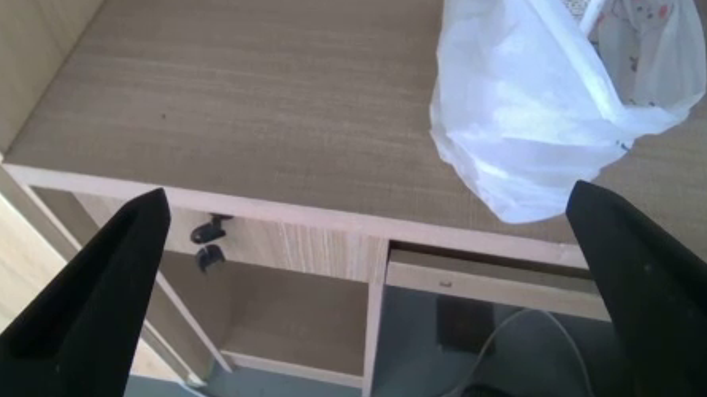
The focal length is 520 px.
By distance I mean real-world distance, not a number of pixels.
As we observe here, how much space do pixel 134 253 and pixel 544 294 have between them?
463mm

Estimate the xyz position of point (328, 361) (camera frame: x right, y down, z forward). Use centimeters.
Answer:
(-4.8, 30.3, 93.5)

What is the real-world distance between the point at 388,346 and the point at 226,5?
776mm

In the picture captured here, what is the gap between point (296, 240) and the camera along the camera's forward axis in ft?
1.544

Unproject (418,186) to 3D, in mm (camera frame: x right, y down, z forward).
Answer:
(50, -8, 407)

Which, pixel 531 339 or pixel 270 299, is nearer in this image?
pixel 270 299

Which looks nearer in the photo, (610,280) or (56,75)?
(610,280)

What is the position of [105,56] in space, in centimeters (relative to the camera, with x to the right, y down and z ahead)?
(-24.0, -13.7, 48.4)

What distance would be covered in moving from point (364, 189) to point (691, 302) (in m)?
0.318

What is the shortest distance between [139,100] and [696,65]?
447 mm

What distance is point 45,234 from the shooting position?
49.1 centimetres

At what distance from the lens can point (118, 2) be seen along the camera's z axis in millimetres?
529

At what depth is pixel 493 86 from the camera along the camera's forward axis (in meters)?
0.319

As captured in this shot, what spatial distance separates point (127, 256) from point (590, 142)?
288mm

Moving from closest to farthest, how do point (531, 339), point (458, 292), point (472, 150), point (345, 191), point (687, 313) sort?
point (687, 313) → point (472, 150) → point (345, 191) → point (458, 292) → point (531, 339)

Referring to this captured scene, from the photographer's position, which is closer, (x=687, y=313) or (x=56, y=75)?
(x=687, y=313)

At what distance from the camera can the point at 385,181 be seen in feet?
1.342

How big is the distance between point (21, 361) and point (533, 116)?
0.292m

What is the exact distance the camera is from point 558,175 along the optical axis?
0.346 metres

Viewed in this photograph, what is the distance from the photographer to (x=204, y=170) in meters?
0.410

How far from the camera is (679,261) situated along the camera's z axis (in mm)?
98

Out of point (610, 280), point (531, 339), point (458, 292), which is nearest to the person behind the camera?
point (610, 280)

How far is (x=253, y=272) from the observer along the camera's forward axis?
1015 millimetres
